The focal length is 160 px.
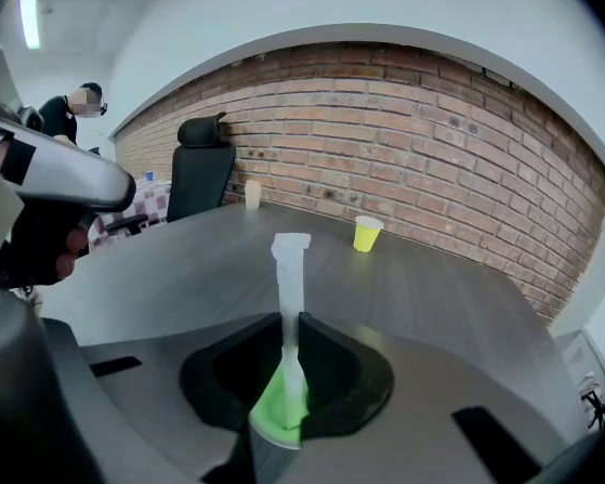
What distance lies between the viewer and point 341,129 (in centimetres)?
47.9

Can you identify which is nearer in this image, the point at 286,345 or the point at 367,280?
the point at 286,345

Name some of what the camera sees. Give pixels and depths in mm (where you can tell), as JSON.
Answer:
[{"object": "yellow cup", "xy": [368, 233], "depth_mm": 375}, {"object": "pale cup", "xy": [254, 194], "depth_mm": 565}, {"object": "black office chair", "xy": [201, 160], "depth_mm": 614}, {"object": "green cup", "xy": [270, 408]}, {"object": "white paper-wrapped straw", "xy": [291, 269], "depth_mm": 103}]

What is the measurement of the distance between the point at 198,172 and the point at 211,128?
0.212 metres

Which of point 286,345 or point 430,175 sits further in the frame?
point 430,175

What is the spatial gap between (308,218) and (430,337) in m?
0.466

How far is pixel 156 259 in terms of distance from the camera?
261mm

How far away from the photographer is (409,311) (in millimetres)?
244

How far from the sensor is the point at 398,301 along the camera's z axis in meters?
0.263

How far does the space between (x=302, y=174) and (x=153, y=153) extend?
4.687ft

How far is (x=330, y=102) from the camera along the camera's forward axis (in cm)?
45.2

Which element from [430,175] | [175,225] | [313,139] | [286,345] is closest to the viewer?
[286,345]

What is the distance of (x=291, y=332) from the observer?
0.106 meters

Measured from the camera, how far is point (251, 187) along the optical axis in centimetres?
55.4

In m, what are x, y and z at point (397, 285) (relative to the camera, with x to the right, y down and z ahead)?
(0.190, 0.088, 0.303)

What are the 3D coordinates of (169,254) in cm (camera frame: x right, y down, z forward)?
(-27.5, 3.1, 28.1)

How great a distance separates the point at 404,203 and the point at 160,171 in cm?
164.6

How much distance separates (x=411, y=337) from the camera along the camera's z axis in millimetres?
200
